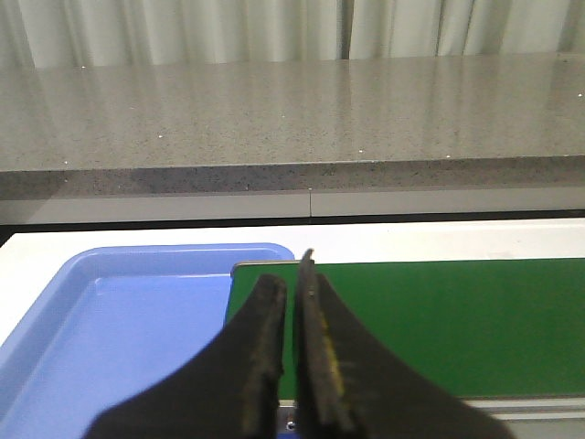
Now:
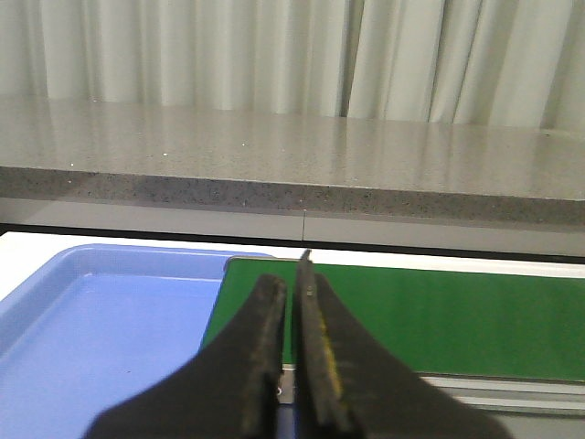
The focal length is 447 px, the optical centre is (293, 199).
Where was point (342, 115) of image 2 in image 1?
[343, 57]
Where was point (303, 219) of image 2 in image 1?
[310, 195]
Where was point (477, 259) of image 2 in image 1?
[491, 222]
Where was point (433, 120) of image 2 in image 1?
[442, 52]
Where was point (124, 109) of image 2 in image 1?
[114, 74]
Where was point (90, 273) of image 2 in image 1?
[100, 278]
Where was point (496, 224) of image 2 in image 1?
[511, 186]
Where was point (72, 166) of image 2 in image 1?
[67, 164]
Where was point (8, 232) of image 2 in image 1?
[14, 235]
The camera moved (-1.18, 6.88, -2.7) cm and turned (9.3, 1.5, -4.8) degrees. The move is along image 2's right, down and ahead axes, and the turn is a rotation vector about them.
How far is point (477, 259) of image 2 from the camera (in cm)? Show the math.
Match in image 1: (491, 222)
Lens distortion: small
Without the rotation = (491, 222) rotated by (-9.3, -1.5, 4.8) degrees = (476, 312)
Disparity in y = 312 - 259 = 53 px
Pixels from centre = 312 - 199 = 113 px
Depth = (focal length * move down - pixels from centre * move ahead) / disparity = (447 * 6.88 - 113 * (-2.7)) / 53 = (3075.36 - (-305.1)) / 53 = 3380.46 / 53 = 63.8 cm
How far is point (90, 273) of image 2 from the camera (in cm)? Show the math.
Match in image 1: (100, 278)
Lens distortion: small
Without the rotation = (100, 278) rotated by (-9.3, -1.5, 4.8) degrees = (68, 339)
Disparity in y = 339 - 273 = 66 px
Pixels from centre = 339 - 199 = 140 px
Depth = (focal length * move down - pixels from centre * move ahead) / disparity = (447 * 6.88 - 140 * (-2.7)) / 66 = (3075.36 - (-378)) / 66 = 3453.36 / 66 = 52.3 cm
